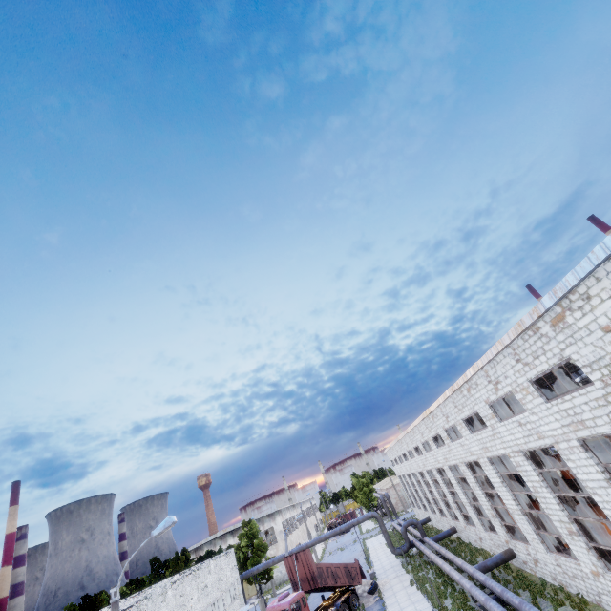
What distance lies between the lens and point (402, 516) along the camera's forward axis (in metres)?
60.3

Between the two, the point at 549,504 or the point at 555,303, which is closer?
the point at 555,303

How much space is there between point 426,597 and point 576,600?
11122 mm

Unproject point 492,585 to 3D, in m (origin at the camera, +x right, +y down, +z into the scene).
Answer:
(10.77, 16.17, 17.62)

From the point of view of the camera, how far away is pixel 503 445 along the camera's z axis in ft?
55.9

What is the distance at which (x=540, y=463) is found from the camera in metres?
15.9

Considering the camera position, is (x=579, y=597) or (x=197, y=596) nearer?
(x=579, y=597)

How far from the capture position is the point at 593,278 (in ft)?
29.2

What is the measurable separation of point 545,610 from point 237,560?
34567 millimetres

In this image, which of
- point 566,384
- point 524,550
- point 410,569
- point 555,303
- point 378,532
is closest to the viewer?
point 555,303

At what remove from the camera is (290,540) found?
5616cm

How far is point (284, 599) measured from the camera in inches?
915

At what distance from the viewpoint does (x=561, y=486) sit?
15305 millimetres

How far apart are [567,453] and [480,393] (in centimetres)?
487

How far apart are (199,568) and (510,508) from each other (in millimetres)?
25300

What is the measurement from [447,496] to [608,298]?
98.8ft

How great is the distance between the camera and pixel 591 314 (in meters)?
9.39

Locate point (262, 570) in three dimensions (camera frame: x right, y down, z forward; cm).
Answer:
(-481, 2932, 3381)

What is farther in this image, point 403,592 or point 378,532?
point 378,532

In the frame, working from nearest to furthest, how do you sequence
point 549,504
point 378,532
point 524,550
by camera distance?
point 549,504 < point 524,550 < point 378,532

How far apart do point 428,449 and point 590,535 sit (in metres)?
18.9

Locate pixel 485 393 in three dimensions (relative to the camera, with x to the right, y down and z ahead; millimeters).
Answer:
(9894, 4855, 16797)

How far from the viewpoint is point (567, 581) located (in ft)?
53.2
